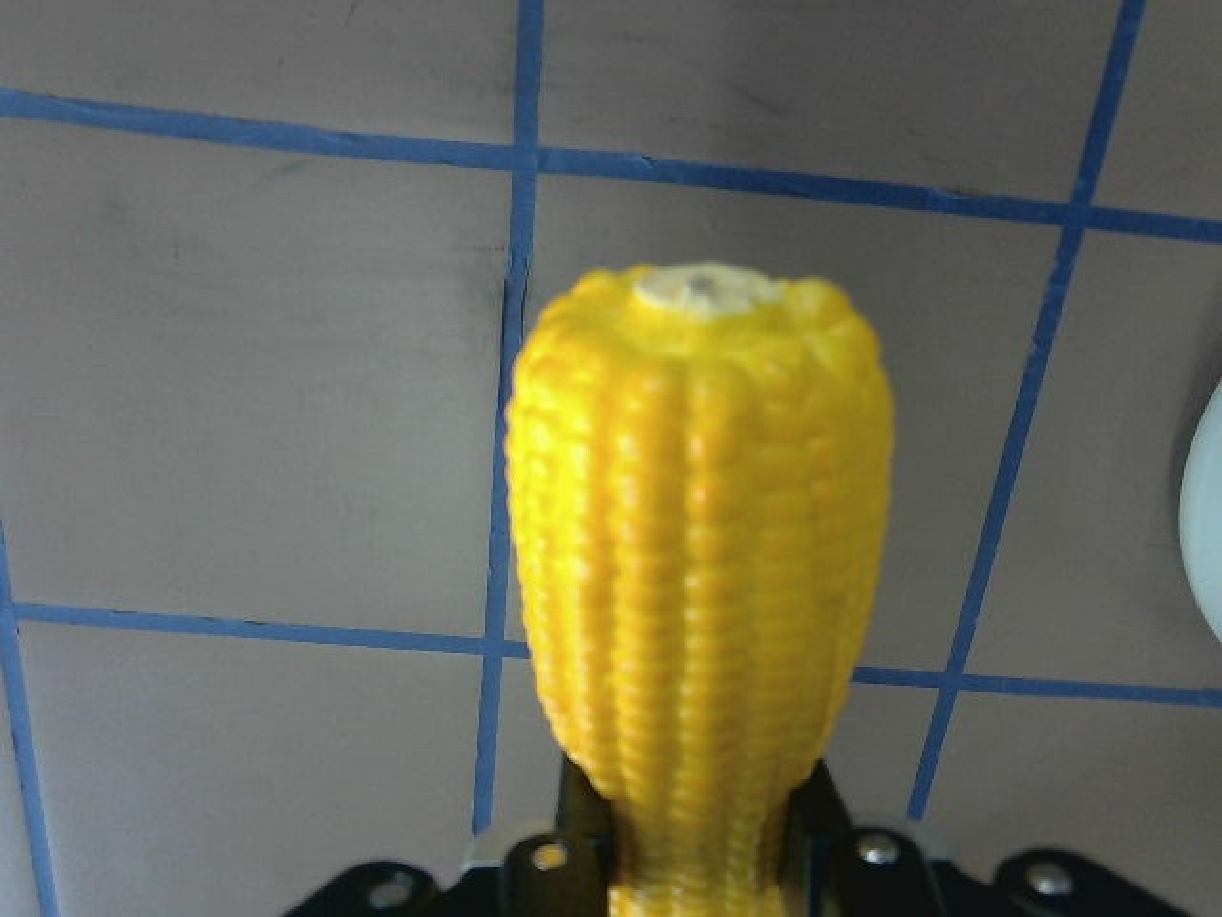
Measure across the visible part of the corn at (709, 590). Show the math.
Physical size ≈ 5.0 cm
Endpoints: (524, 590), (873, 590)
Size in pixels = 873 - 524 = 349 px
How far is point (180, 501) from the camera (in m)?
0.42
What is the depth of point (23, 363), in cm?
39.5
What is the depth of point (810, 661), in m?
0.12
